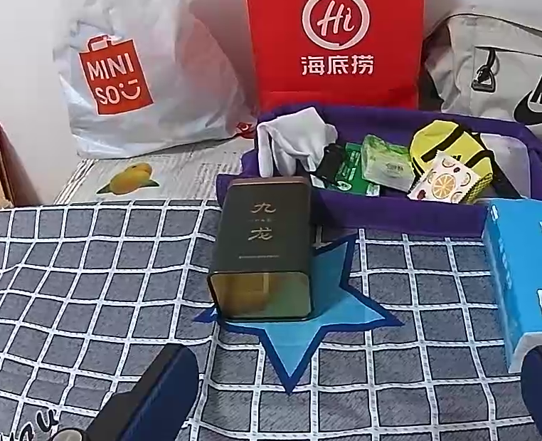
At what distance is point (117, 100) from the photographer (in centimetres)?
51.8

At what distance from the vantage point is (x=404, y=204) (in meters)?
0.404

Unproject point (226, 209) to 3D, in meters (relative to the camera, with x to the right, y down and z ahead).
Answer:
(-0.039, -0.009, 0.385)

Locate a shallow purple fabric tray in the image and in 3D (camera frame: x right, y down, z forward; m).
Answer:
(395, 223), at (0.122, 0.003, 0.418)

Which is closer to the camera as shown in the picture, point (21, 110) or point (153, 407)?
point (153, 407)

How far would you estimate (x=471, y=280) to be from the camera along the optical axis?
368mm

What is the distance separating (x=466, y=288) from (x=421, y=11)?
355 mm

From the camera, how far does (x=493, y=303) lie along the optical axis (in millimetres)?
343

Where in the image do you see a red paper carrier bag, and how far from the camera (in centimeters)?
[336, 11], 50.7 centimeters

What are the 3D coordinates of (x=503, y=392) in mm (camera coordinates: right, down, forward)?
(167, 130, 272)

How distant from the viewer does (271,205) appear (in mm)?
382

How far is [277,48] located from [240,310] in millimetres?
361

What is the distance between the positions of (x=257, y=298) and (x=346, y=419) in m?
0.119

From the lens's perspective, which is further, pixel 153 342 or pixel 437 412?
pixel 153 342

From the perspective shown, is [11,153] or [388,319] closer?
[388,319]

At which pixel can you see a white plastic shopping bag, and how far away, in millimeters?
(124, 33), 460 millimeters

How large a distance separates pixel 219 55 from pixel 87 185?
0.811 ft

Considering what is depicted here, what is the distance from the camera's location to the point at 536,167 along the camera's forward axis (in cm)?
44.0

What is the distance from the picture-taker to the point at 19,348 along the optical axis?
355 millimetres

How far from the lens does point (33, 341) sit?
0.364 metres
